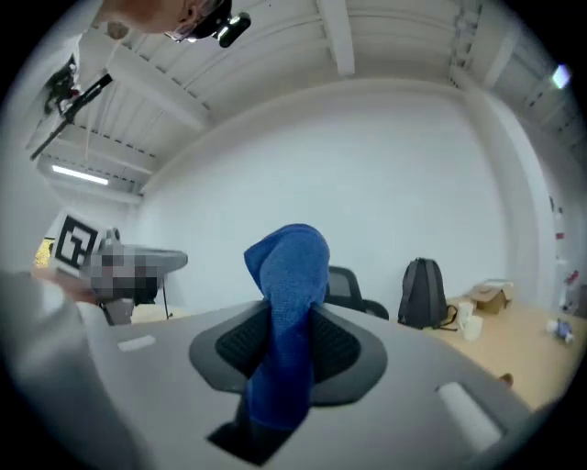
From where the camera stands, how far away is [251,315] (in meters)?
0.073

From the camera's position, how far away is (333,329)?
66 millimetres

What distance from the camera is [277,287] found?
0.096 metres

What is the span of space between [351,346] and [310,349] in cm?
5.1

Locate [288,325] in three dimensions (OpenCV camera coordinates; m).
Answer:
(-0.004, 0.065, 0.087)

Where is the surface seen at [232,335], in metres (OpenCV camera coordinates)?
(-0.030, 0.051, 0.056)

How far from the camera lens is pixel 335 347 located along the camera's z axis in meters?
0.063

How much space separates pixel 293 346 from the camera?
82mm

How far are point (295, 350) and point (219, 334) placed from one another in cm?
6.1

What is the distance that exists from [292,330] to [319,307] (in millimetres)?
25

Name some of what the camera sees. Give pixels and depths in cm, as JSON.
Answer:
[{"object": "blue cloth", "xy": [288, 274], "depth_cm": 9.7}]

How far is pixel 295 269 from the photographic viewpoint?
3.86 inches

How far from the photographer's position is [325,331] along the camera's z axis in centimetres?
7.3

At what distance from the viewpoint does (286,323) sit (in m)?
0.087
